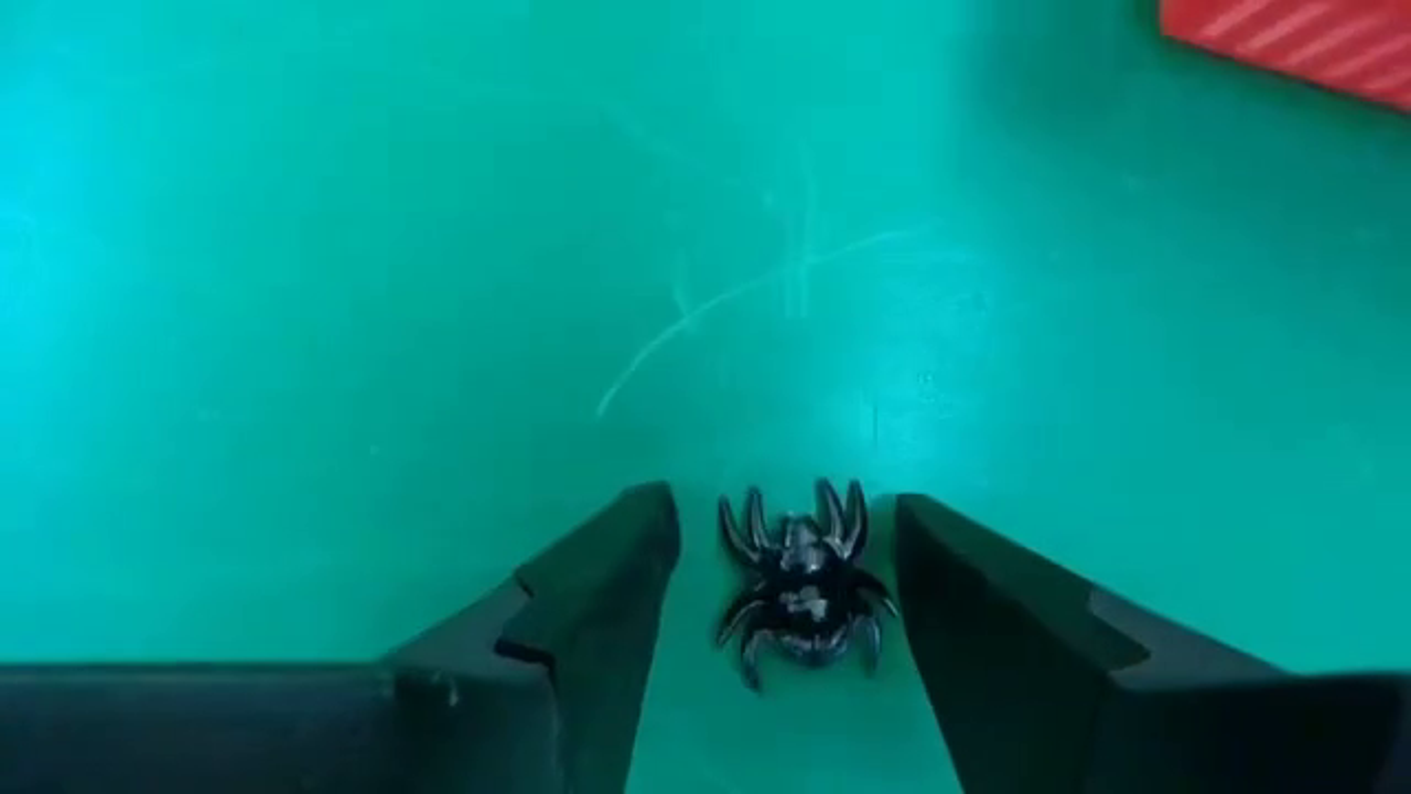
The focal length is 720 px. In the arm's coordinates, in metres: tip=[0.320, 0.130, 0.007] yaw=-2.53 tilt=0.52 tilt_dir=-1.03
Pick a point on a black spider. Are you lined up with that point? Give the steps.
Black spider: pixel (799, 585)
Spot straight below the gripper: (785, 521)
Offset right in the image ≈ 0.001 m
Offset up in the image ≈ -0.008 m
Image right, in the arm's axes = (cos(yaw), sin(yaw)) = (cos(-2.53), sin(-2.53)) = (-0.819, -0.574)
Image up, in the arm's axes = (-sin(yaw), cos(yaw)) = (0.574, -0.819)
Move = offset right × image right + offset up × image up = 0.001 × (-0.819, -0.574) + (-0.008) × (0.574, -0.819) = (-0.005, 0.006) m
Target = tip + move = (0.320, 0.130) + (-0.005, 0.006) = (0.315, 0.136) m
Length of the move = √((-0.005)² + 0.006²) = 0.008 m
Lined up (within 0.02 m)? 0.008 < 0.02, so yes
